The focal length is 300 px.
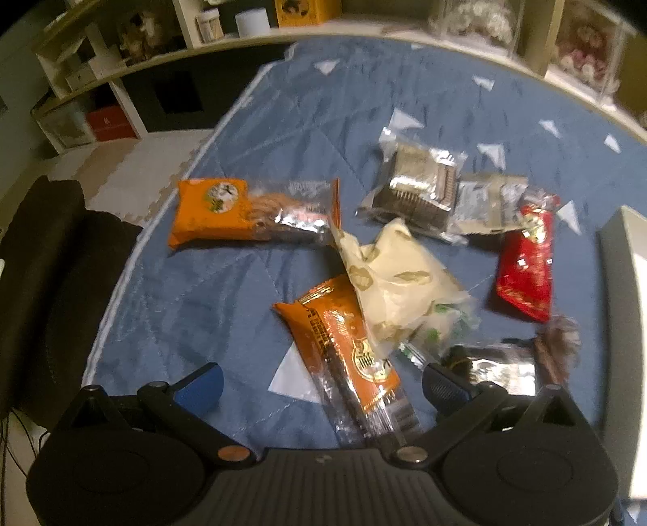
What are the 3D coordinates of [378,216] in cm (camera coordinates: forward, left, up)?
(23.0, -4.3, 6.2)

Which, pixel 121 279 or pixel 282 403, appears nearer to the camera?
pixel 282 403

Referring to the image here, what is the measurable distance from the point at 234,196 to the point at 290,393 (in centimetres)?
14.4

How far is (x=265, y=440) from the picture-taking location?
17.3 cm

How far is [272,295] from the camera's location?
0.210 meters

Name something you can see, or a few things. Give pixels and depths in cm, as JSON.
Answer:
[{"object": "soft blue quilted blanket", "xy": [283, 121], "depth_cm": 28.3}, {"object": "cream bag", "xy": [400, 278], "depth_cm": 17.7}, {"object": "red packet", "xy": [526, 266], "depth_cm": 19.2}, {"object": "orange packet", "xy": [210, 214], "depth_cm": 20.3}]

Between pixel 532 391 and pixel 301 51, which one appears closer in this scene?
pixel 532 391

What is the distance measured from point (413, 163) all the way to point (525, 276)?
0.406ft

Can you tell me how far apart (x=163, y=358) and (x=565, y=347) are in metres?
0.301

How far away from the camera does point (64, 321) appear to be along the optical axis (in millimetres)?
336

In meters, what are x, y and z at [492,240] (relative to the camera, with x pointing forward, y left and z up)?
(0.225, -0.144, 0.046)

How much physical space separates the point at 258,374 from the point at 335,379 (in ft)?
0.171

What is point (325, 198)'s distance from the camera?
8.54 inches

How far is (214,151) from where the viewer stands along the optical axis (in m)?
0.279

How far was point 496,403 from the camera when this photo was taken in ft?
0.259

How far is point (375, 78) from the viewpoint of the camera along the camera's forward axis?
30.9cm

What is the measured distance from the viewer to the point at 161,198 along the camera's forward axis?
618 mm

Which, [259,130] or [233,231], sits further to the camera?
[259,130]
